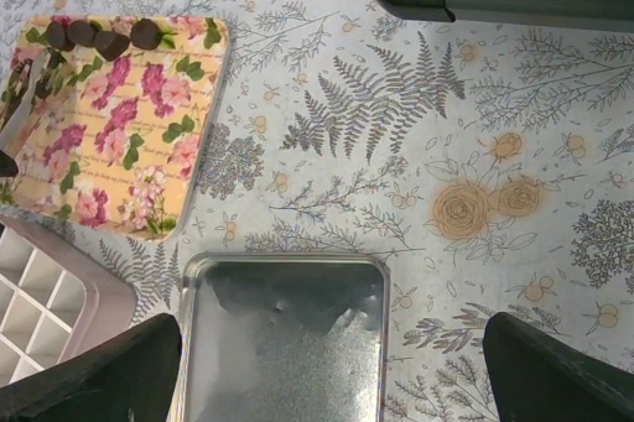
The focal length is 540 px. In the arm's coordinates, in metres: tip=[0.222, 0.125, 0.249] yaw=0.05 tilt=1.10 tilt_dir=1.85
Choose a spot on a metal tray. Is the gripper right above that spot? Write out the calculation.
Metal tray: at (276, 405)
Going straight down, the gripper lands at: (480, 343)
Gap right in the picture ≈ -0.160 m
Gap up in the picture ≈ -0.046 m
Picture right, in the arm's axes = (cos(yaw), sin(yaw)) = (cos(0.05), sin(0.05)) = (0.999, 0.050)
Picture up, in the arm's axes = (-sin(yaw), cos(yaw)) = (-0.050, 0.999)
Move = gap right × picture right + gap up × picture up = -0.160 × (0.999, 0.050) + (-0.046) × (-0.050, 0.999) = (-0.158, -0.054) m
Goal = tip + move = (0.222, 0.125) + (-0.158, -0.054) = (0.064, 0.071) m
Length of the move = √((-0.158)² + (-0.054)²) = 0.167 m
Lined up (within 0.02 m)? 0.167 ≥ 0.02, so no
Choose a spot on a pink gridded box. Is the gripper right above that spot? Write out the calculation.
Pink gridded box: at (35, 303)
Going straight down, the gripper lands at: (480, 343)
Gap right in the picture ≈ -0.374 m
Gap up in the picture ≈ 0.038 m
Picture right, in the arm's axes = (cos(yaw), sin(yaw)) = (cos(0.05), sin(0.05)) = (0.999, 0.050)
Picture up, in the arm's axes = (-sin(yaw), cos(yaw)) = (-0.050, 0.999)
Move = gap right × picture right + gap up × picture up = -0.374 × (0.999, 0.050) + 0.038 × (-0.050, 0.999) = (-0.376, 0.019) m
Goal = tip + move = (0.222, 0.125) + (-0.376, 0.019) = (-0.154, 0.144) m
Length of the move = √((-0.376)² + 0.019²) = 0.376 m
Lined up (within 0.02 m)? 0.376 ≥ 0.02, so no
